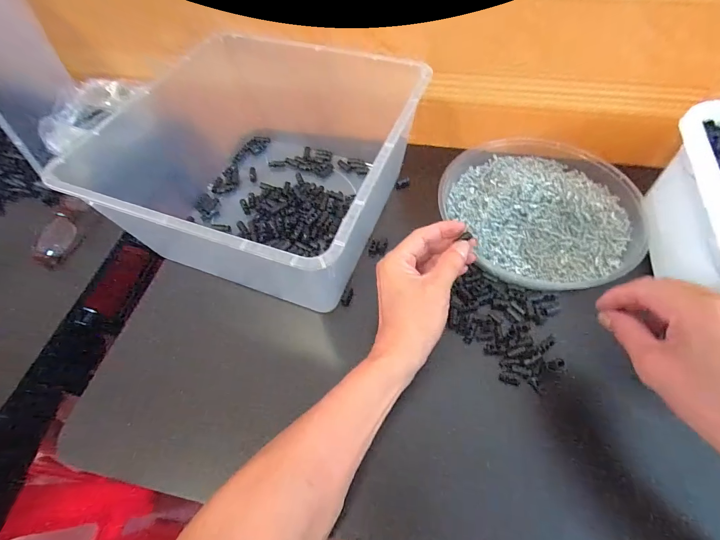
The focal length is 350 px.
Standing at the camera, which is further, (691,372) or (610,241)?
(610,241)

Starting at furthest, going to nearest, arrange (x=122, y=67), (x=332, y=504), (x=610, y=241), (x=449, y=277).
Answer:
(x=122, y=67)
(x=610, y=241)
(x=449, y=277)
(x=332, y=504)

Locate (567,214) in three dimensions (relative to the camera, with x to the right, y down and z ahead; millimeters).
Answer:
(243, -65, 409)

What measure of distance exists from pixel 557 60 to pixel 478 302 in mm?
324

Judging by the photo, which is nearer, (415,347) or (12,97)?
(415,347)

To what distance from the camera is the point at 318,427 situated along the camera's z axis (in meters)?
0.27

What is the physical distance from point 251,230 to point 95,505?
0.80 meters

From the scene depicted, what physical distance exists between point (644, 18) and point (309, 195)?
41.8 cm

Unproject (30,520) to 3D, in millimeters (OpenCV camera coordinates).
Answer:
(-597, 455, 634)

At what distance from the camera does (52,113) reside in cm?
52.6

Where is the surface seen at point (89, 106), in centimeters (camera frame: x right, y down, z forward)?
(-41.4, -25.0, 53.4)

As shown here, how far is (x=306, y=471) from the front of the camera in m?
0.25

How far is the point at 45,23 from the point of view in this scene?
19.66 inches

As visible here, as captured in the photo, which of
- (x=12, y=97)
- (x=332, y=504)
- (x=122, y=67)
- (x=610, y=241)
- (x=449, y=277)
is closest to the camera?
(x=332, y=504)

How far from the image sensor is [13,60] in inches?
18.63

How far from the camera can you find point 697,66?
391 mm

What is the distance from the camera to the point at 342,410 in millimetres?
279

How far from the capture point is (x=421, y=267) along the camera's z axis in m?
0.35

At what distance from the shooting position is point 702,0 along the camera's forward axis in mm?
343

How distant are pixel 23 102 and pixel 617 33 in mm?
765

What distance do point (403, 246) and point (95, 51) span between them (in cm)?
57.8

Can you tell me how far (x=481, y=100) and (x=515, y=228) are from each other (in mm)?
202

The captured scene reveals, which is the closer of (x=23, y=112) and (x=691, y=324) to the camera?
(x=691, y=324)
